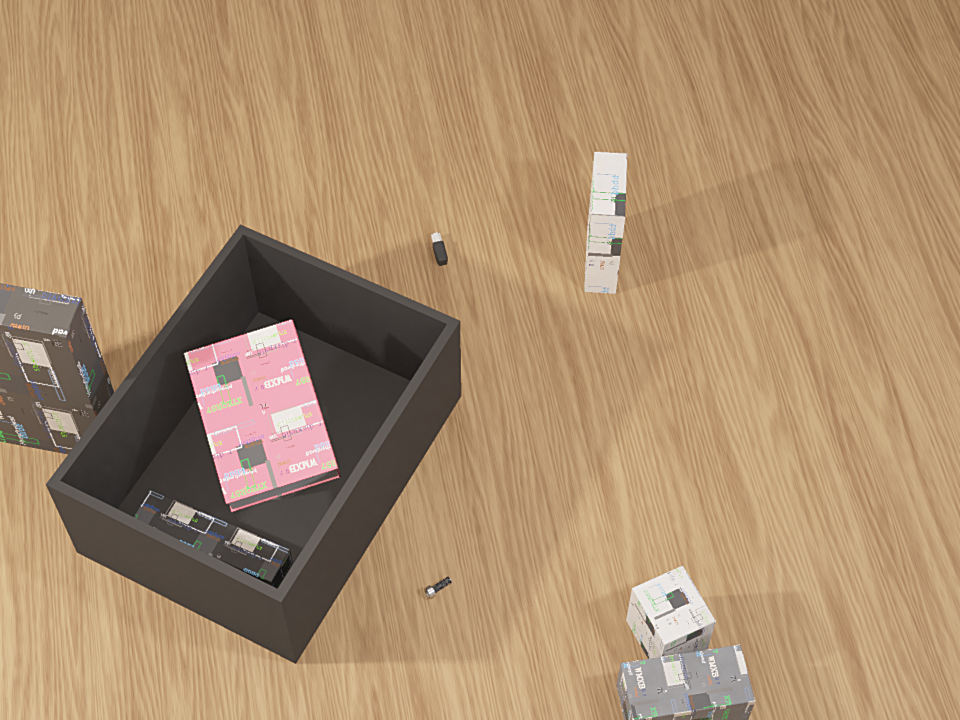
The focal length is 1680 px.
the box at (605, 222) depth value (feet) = 6.7
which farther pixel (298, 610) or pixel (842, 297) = pixel (842, 297)
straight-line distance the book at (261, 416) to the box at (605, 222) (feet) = 1.6
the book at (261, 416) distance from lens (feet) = 6.2
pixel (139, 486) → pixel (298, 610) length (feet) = 1.0
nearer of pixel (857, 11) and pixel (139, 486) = pixel (139, 486)
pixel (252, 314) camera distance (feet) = 7.0
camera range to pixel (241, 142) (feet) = 7.6
